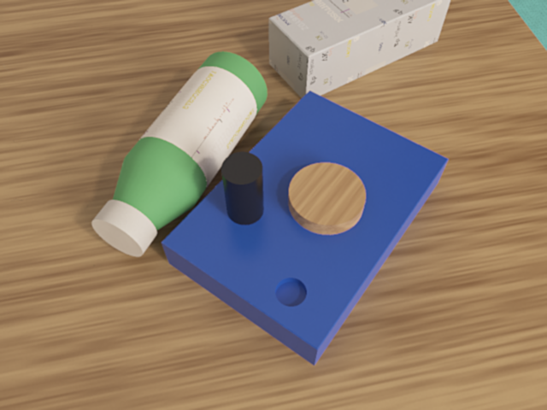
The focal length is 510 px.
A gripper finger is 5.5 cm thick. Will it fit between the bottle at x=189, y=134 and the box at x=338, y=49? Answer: no
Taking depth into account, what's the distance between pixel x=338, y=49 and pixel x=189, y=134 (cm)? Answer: 11.8 cm
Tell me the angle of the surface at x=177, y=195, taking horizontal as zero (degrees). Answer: 66°
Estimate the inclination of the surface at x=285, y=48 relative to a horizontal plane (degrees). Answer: 90°
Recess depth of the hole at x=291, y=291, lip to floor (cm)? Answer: 0.5 cm
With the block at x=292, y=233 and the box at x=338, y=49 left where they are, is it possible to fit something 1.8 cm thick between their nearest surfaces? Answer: no
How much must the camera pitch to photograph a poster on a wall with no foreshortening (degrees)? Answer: 56°
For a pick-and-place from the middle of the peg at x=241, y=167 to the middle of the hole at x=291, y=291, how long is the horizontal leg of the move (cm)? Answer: 5.2 cm
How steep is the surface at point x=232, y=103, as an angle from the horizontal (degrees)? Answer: 46°
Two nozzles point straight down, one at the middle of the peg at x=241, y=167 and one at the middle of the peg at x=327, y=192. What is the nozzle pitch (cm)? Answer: 4.3 cm
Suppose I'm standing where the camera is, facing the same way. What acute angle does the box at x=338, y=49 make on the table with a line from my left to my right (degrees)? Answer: 32°
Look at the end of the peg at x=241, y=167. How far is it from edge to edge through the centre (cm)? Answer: 2.0 cm
